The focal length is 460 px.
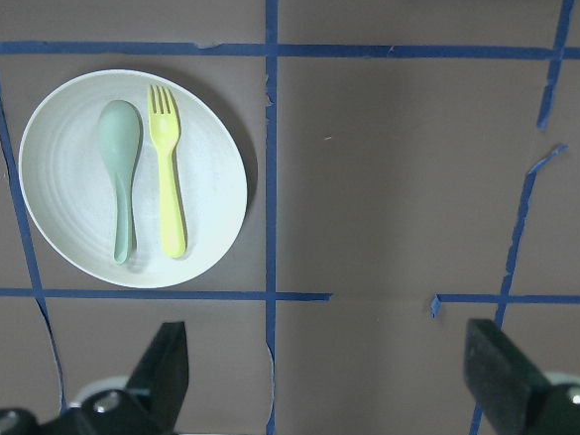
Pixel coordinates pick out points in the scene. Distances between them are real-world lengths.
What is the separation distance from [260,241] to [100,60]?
8.36 inches

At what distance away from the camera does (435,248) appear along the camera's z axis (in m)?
0.451

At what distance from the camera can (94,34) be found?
38.4cm

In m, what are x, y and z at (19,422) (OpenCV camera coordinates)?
(-0.054, 0.041, 0.093)

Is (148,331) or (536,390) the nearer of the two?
(536,390)

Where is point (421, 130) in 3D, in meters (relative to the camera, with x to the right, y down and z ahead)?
(0.116, -0.077, 0.409)

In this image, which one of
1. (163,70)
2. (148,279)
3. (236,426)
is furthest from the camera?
(236,426)

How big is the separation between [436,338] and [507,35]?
0.300 m

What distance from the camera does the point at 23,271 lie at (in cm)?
46.7

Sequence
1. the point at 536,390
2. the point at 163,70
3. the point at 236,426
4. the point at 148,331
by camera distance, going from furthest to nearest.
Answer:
the point at 236,426 > the point at 148,331 > the point at 163,70 > the point at 536,390

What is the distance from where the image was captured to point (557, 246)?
45.0 centimetres

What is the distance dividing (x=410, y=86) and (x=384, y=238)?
0.142 m

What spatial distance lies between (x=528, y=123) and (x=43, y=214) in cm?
44.1

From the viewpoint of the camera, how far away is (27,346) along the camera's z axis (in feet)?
1.638

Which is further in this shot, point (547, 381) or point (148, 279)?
point (148, 279)

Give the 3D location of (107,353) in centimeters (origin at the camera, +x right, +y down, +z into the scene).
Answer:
(-19.8, 14.7, 50.2)

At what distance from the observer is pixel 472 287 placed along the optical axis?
0.467 m

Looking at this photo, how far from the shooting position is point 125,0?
374 millimetres

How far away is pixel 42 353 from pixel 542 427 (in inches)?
20.99

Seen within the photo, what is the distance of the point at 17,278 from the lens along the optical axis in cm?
47.0

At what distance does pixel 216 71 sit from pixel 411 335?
0.327 meters

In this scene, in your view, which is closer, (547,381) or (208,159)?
(547,381)

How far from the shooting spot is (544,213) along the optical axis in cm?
43.7
